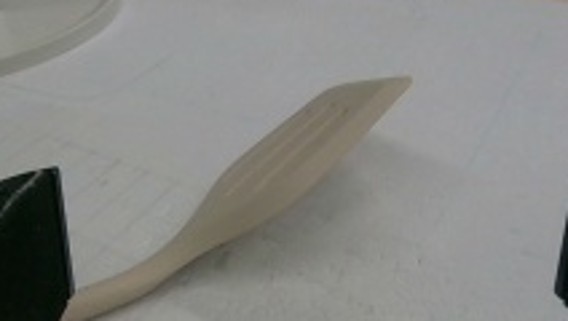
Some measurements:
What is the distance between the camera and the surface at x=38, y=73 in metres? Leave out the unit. 0.380
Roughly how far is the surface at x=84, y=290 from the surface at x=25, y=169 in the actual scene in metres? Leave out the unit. 0.107
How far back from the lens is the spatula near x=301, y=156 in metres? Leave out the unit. 0.210
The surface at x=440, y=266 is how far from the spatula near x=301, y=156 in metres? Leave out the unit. 0.065
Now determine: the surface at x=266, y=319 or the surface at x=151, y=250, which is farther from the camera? surface at x=151, y=250
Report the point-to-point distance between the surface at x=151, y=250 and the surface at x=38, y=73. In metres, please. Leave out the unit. 0.205
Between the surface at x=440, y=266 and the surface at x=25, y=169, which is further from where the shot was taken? surface at x=25, y=169
